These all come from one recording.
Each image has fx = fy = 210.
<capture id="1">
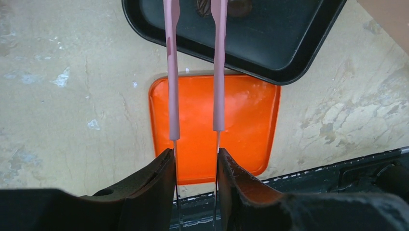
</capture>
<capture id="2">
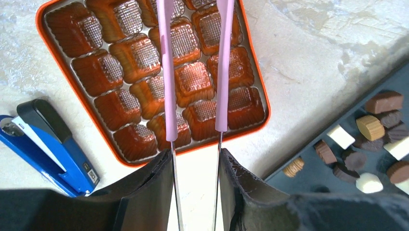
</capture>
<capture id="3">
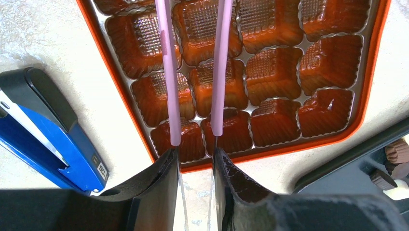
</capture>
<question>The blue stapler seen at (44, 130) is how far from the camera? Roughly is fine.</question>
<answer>approx. 19 cm</answer>
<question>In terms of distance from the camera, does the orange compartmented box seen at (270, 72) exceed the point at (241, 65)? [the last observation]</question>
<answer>yes</answer>
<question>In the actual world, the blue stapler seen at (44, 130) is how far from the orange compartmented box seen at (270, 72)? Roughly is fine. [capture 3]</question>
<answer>approx. 22 cm</answer>
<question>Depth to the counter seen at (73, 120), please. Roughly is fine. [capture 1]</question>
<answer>approx. 28 cm</answer>
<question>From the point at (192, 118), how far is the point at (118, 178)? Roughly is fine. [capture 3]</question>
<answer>approx. 16 cm</answer>
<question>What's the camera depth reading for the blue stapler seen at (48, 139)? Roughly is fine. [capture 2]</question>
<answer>approx. 27 cm</answer>
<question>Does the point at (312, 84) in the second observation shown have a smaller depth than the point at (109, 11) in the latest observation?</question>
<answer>no</answer>
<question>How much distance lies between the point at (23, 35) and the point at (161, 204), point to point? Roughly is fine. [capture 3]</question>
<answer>approx. 19 cm</answer>
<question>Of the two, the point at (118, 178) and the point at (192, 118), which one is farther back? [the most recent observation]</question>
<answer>the point at (118, 178)</answer>
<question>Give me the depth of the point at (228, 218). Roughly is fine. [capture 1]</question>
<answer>approx. 8 cm</answer>
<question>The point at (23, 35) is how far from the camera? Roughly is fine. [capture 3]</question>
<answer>approx. 17 cm</answer>
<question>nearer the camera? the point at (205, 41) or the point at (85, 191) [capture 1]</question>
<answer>the point at (205, 41)</answer>
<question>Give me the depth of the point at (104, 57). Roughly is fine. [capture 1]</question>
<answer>approx. 25 cm</answer>
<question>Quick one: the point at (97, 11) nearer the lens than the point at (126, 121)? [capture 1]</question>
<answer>yes</answer>
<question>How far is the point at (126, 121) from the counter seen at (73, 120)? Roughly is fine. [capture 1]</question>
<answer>approx. 7 cm</answer>
